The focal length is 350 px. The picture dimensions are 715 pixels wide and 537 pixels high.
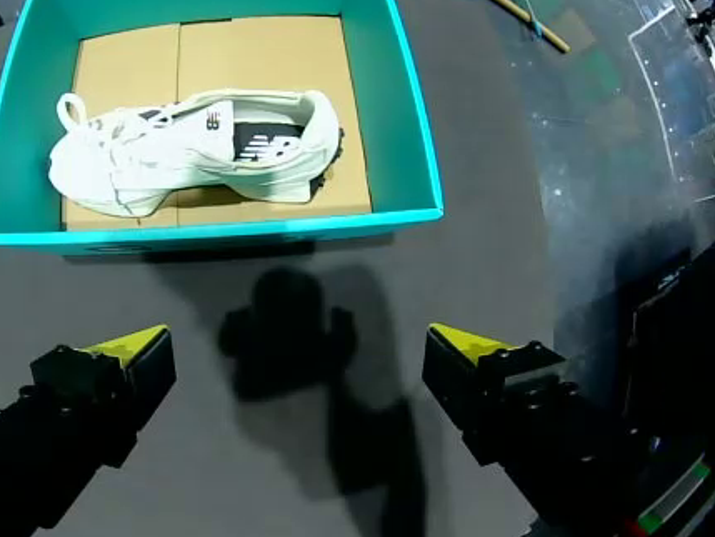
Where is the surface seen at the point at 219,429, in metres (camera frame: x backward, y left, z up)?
(-0.342, 0.142, -0.184)

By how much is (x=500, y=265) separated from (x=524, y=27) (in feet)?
6.236

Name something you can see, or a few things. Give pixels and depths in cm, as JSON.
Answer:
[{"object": "white laced sneaker", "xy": [192, 152], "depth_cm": 23.4}]

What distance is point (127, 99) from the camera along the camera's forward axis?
0.991 ft

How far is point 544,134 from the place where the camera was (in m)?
1.504

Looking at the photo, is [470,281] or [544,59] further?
[544,59]

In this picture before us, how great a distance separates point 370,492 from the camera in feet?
1.289

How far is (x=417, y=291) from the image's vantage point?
408 millimetres

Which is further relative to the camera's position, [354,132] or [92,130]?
[354,132]

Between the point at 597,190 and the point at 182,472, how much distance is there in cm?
211.3

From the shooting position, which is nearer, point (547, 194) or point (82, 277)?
point (82, 277)

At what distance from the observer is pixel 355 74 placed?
0.365 m

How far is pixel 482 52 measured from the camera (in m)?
0.454

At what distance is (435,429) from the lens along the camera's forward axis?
1.370ft

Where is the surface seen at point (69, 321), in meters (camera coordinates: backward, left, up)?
(-0.292, 0.308, -0.074)

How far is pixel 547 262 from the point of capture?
1.560 ft

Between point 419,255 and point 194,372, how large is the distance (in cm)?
28.1

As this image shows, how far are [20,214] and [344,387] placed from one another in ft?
1.231
